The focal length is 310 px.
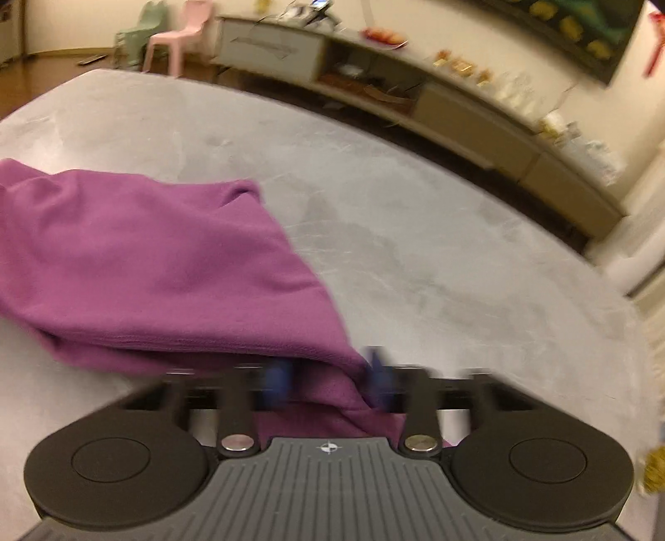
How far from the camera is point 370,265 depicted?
256mm

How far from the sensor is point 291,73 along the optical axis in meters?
1.243

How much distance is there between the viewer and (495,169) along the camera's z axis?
1.225m

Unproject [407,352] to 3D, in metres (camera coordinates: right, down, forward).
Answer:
(0.051, 0.050, 0.215)

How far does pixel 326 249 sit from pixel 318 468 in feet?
0.696

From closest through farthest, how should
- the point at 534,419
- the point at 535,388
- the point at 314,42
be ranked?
the point at 534,419, the point at 535,388, the point at 314,42

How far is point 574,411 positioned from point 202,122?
53.4 cm

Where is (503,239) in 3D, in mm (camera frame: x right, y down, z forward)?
(208, -54, 344)

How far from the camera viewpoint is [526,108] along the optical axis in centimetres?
117.3

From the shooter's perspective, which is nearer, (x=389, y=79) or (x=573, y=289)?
(x=573, y=289)

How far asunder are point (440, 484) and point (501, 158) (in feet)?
4.846

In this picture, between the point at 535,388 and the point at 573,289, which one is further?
the point at 573,289

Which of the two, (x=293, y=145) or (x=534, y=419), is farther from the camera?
(x=293, y=145)

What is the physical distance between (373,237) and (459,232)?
114 mm

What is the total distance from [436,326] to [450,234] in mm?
124

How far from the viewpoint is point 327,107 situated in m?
1.447

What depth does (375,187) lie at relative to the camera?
1.079ft

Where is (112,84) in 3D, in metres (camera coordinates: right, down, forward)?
(-0.420, -0.372, 0.376)

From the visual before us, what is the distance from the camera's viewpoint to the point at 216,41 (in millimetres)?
1183

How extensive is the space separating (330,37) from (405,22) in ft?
1.561

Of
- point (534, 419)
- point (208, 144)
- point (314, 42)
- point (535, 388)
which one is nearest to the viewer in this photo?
point (534, 419)

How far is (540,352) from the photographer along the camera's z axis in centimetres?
25.1

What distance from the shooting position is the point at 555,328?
277 mm
